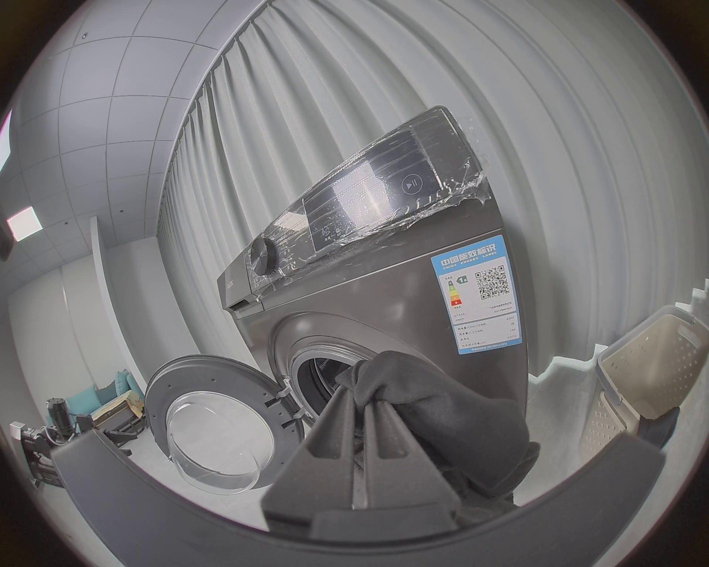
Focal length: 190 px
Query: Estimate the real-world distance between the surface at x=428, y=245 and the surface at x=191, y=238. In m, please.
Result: 2.321 meters
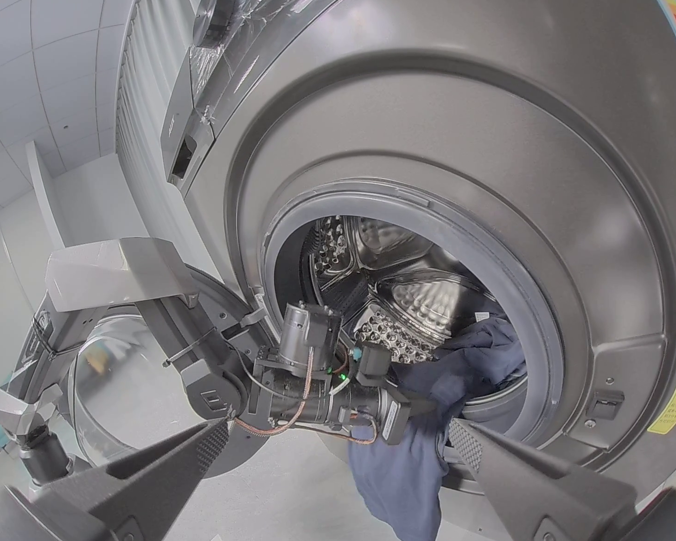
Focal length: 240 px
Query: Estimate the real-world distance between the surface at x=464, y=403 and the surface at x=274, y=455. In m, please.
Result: 0.642 meters
